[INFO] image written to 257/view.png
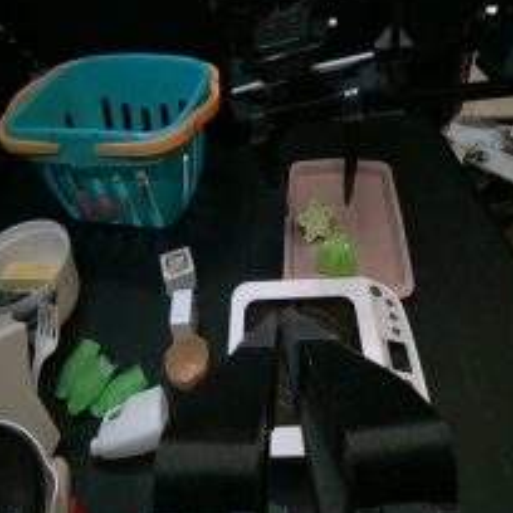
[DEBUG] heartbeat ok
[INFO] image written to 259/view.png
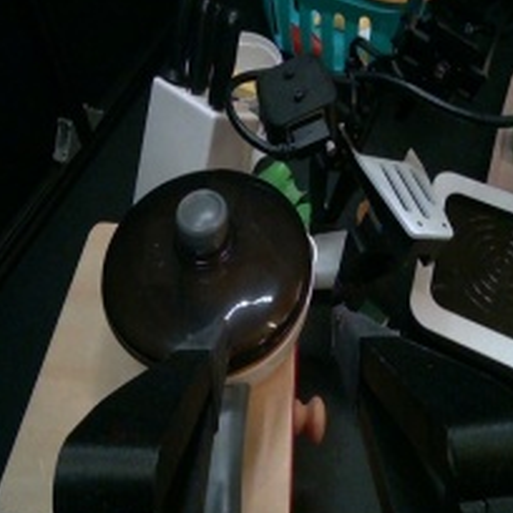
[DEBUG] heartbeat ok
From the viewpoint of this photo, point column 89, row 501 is 69 mm away.
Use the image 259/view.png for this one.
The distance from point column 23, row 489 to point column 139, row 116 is 381 mm.
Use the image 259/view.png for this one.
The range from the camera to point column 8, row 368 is 340 mm.
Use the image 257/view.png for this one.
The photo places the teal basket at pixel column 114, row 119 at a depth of 579 mm.
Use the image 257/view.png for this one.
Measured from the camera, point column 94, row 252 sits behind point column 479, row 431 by 166 mm.
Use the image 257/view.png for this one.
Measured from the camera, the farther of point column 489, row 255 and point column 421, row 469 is point column 489, row 255.
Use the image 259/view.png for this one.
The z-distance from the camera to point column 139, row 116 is 493 mm.
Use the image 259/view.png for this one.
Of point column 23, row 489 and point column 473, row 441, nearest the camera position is point column 473, row 441.
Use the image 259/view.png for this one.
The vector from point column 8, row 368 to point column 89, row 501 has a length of 331 mm.
